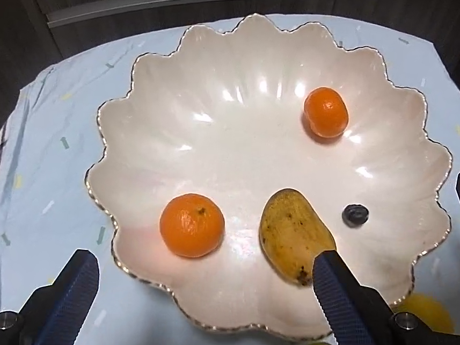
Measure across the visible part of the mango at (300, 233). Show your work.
Actual size ≈ 4.8 cm
Edges: (266, 258), (320, 219)
Apparent size = sqrt((320 - 266)^2 + (258 - 219)^2) = 67 px
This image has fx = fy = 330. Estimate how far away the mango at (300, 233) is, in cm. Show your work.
Distance = focal length * actual size / apparent size = 330 * 4.8 / 67 = 23.6 cm
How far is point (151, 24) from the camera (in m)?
0.612
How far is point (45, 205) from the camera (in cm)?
28.3
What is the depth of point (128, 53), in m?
0.383
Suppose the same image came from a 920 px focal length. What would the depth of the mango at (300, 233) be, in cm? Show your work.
Distance = focal length * actual size / apparent size = 920 * 4.8 / 67 = 65.9 cm
